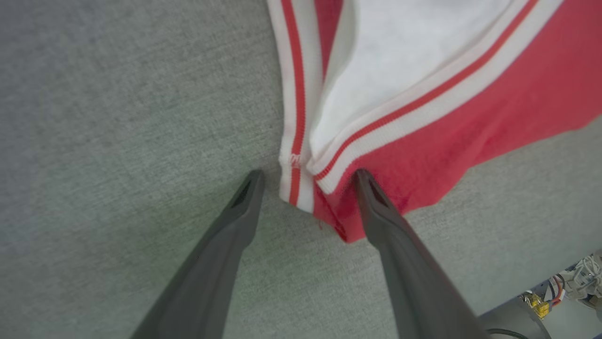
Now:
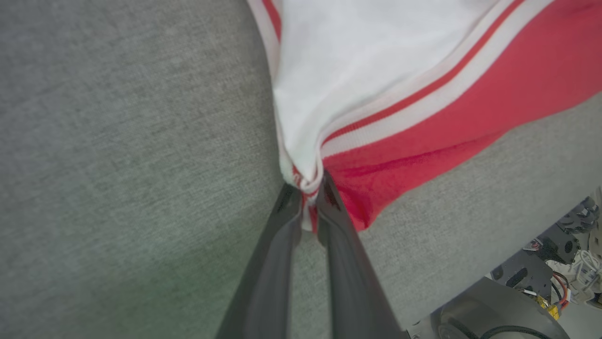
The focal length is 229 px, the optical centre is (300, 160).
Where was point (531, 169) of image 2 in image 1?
[543, 241]
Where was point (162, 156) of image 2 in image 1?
[275, 255]
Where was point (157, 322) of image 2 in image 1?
out of view
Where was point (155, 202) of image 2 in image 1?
[267, 283]
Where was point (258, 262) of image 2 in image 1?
on the gripper
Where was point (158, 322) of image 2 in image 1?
out of view
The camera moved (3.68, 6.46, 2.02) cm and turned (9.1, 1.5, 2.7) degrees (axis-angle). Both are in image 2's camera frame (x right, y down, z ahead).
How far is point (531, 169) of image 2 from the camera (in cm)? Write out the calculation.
Match in image 1: (543, 241)
Lens distortion: too large to triangulate
Depth ≈ 11.9 cm
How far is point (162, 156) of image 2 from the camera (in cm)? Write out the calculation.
Match in image 1: (275, 255)
Lens distortion: small
With the camera's turn undone = (275, 255) rotated by (-9.1, -1.5, -2.7) degrees = (272, 303)
Disparity in y = 303 - 156 = 147 px
Pixels from centre = 303 - 160 = 143 px
Depth = (focal length × move down - pixels from centre × move ahead) / disparity = (229 × 6.46 - 143 × 2.02) / 147 = (1479.34 - 288.86) / 147 = 1190.48 / 147 = 8.1 cm
